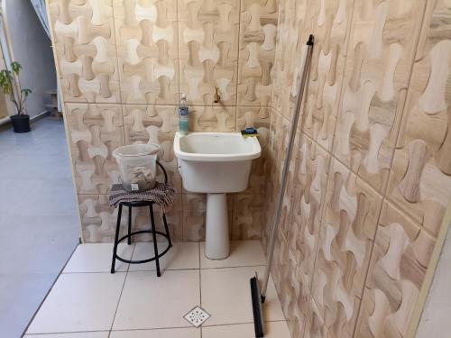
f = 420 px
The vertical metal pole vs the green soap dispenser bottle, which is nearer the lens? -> the vertical metal pole
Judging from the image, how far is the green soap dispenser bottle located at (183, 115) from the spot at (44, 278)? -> approx. 4.0 ft
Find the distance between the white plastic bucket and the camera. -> approx. 7.7 ft
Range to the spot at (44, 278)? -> approx. 7.8 ft
